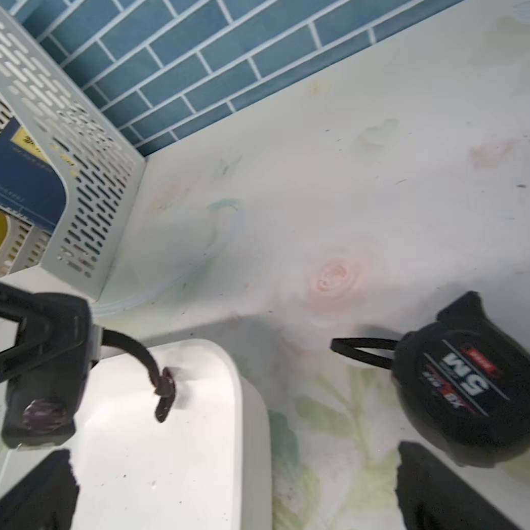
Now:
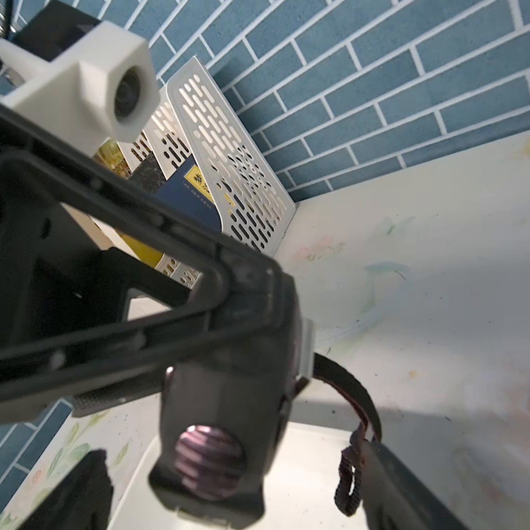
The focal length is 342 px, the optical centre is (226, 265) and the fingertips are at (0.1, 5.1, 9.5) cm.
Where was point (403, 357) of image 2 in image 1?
[239, 274]
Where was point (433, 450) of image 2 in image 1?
[261, 337]
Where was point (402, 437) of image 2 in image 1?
[240, 335]
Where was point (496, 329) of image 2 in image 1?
[298, 236]
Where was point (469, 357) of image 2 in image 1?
[282, 261]
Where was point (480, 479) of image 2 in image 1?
[291, 346]
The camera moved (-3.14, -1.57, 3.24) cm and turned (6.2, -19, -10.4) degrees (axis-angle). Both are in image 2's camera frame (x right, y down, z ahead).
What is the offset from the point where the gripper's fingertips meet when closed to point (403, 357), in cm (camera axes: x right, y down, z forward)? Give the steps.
In image 1: (239, 274)
Lens distortion: small
Corrected for the turn = (239, 274) rotated by (-6.2, 19, 10.4) degrees = (353, 327)
Parallax in x = 353 - 403 = -50 px
Pixels from centre = 353 - 226 = 127 px
Depth = (focal length * move right - pixels from centre * move ahead) / parallax = (342 * (-3.14) - 127 * 3.24) / (-50) = (-1073.88 - 411.48) / (-50) = -1485.36 / (-50) = 29.7 cm
Right of the camera: about 15.4 cm
Down from the camera: about 7.4 cm
From the fingertips = (right, down, depth) - fingertips = (15.4, 7.4, 29.7) - (0.1, 5.1, 9.5) = (15.3, 2.3, 20.2) cm
Between the fingers? no
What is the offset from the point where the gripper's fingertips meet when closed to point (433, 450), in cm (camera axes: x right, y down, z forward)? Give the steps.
In image 1: (261, 337)
Lens distortion: small
Corrected for the turn = (261, 337) rotated by (-6.2, 19, 10.4) degrees = (367, 402)
Parallax in x = 367 - 433 = -66 px
Pixels from centre = 367 - 226 = 141 px
Depth = (focal length * move right - pixels from centre * move ahead) / parallax = (342 * (-3.14) - 141 * 3.24) / (-66) = (-1073.88 - 456.84) / (-66) = -1530.72 / (-66) = 23.2 cm
Right of the camera: about 14.0 cm
Down from the camera: about 11.7 cm
From the fingertips = (right, down, depth) - fingertips = (14.0, 11.7, 23.2) - (0.1, 5.1, 9.5) = (13.9, 6.6, 13.7) cm
Between the fingers? no
